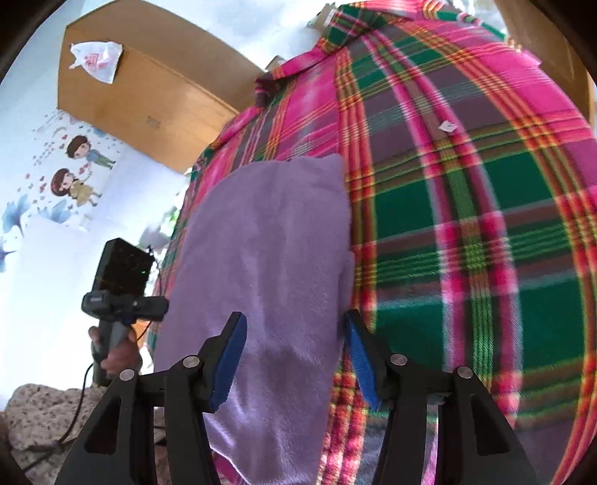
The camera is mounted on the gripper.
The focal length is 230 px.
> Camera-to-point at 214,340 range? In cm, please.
9.6 centimeters
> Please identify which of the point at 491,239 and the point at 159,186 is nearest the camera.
the point at 491,239
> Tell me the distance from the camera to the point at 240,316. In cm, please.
11.8 centimeters
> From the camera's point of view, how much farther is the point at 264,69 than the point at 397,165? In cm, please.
104.9 centimeters
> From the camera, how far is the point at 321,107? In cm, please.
24.9 centimeters
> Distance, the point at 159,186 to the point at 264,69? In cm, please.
113.6 centimeters
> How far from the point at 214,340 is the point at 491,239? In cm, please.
14.1 centimeters
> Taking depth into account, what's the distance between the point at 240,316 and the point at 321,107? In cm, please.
26.6 centimeters
